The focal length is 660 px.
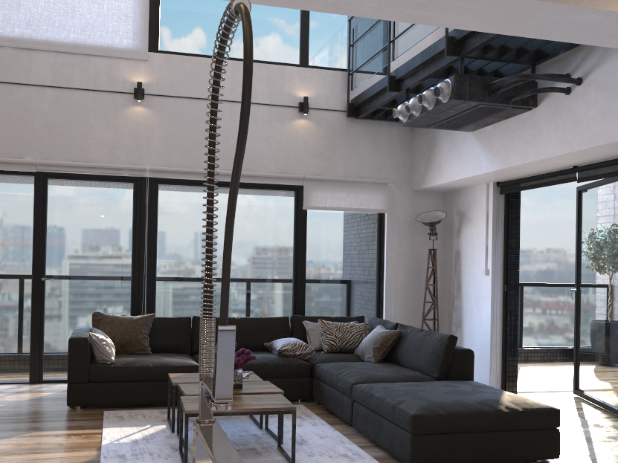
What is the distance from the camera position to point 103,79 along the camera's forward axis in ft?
21.3

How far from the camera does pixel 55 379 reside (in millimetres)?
6294

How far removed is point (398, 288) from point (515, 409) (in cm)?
332

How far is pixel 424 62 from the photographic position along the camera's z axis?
5.56 m

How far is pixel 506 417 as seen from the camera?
13.0ft

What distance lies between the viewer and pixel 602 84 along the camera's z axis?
4.59 m

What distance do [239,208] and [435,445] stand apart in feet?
12.2

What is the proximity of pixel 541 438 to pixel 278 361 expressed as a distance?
7.73ft

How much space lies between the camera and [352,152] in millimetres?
7201

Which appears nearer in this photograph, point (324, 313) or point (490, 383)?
point (490, 383)

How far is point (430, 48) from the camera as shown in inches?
214

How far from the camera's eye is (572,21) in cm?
280

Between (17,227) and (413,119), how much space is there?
385 cm

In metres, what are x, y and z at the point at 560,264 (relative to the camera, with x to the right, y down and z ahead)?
(15.93, 2.09, 42.40)

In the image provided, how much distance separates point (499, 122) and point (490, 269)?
59.7 inches

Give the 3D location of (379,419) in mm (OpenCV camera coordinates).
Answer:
(459, 1222, 4253)

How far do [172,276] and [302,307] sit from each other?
1404 millimetres

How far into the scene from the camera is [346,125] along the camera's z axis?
720cm

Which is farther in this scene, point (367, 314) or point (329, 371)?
point (367, 314)

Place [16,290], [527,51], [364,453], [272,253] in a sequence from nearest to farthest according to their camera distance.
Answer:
[364,453]
[527,51]
[16,290]
[272,253]

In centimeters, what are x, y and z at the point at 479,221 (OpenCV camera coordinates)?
(172, -10, 675)

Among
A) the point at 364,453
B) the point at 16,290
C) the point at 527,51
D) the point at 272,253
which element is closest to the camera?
the point at 364,453

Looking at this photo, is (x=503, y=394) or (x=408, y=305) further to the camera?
(x=408, y=305)
